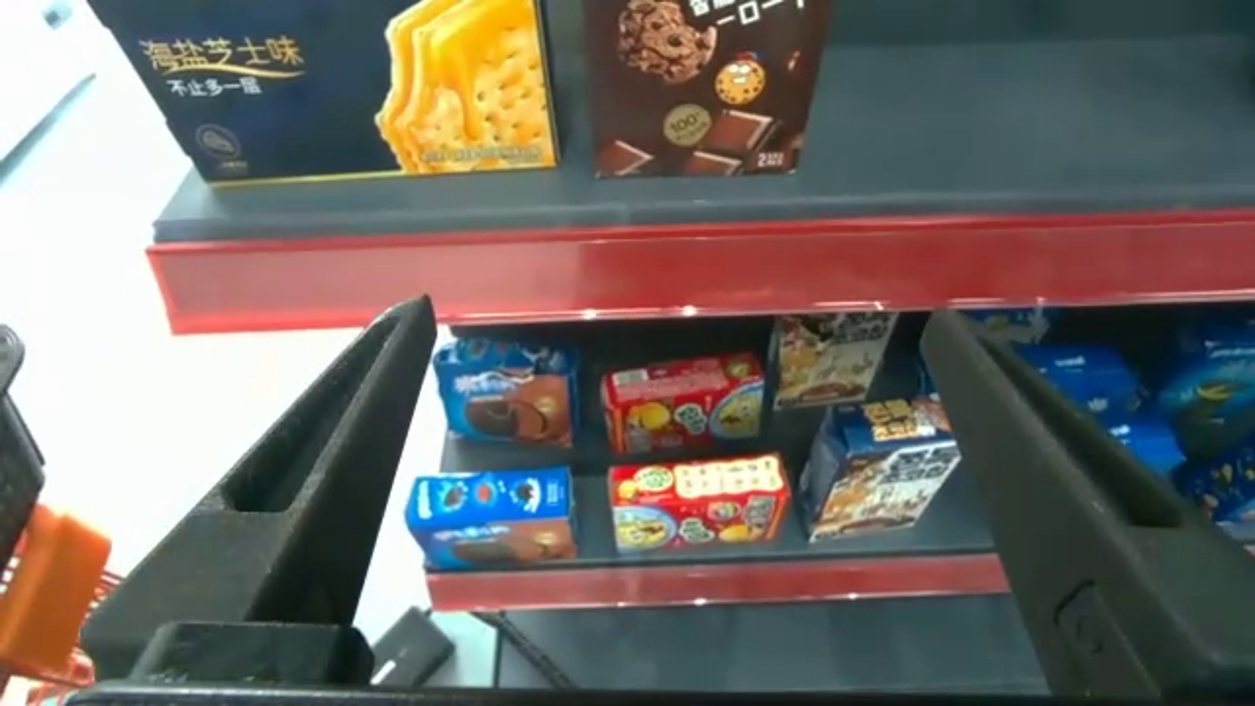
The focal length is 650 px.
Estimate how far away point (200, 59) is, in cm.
22.4
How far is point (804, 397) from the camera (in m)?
0.634
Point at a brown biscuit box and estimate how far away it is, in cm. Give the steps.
Pixel: (702, 65)
Opposite edges: (591, 88), (814, 88)
Apparent size = 814 − 591 = 223 px
True size ≈ 7.9 cm
Distance = focal length × true size ÷ apparent size = 650 × 7.9 ÷ 223 = 23.0 cm
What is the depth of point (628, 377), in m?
0.594
